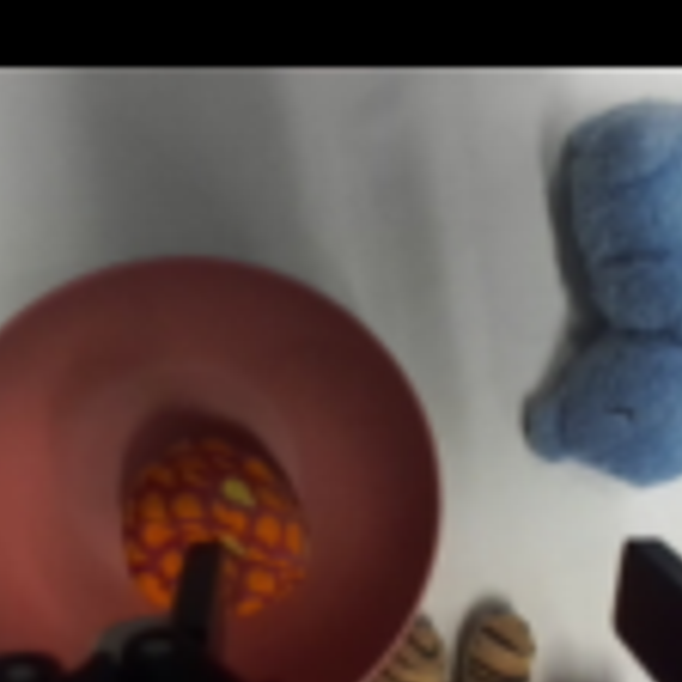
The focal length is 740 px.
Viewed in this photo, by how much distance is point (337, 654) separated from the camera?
0.267 meters

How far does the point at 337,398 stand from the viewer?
0.943 ft

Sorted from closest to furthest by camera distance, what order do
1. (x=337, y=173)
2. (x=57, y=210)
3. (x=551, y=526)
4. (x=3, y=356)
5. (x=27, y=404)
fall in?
(x=3, y=356), (x=27, y=404), (x=57, y=210), (x=337, y=173), (x=551, y=526)

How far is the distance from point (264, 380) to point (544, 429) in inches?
4.73

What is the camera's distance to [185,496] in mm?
251

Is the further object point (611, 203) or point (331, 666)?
point (611, 203)

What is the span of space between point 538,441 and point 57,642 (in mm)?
214

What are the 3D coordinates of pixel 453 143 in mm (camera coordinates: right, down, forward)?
(45, -79, 319)

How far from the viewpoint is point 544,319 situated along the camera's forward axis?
1.078ft

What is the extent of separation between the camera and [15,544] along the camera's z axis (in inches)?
10.61

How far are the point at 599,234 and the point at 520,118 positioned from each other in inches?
2.50

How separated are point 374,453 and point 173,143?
0.143 meters

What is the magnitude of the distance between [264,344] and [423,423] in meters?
0.073

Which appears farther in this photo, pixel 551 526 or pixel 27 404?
pixel 551 526

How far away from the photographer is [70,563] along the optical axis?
0.285 metres

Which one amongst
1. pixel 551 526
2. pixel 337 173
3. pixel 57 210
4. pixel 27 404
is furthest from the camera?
pixel 551 526

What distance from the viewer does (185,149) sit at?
0.298 meters

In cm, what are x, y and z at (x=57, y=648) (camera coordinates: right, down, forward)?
(-10.9, 11.7, 26.3)

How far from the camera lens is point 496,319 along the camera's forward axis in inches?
12.77

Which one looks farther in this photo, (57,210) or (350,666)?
(57,210)

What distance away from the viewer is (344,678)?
257 millimetres

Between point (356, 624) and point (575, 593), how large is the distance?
0.122 meters

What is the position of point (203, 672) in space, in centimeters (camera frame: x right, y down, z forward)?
(-1.8, 4.5, 9.3)
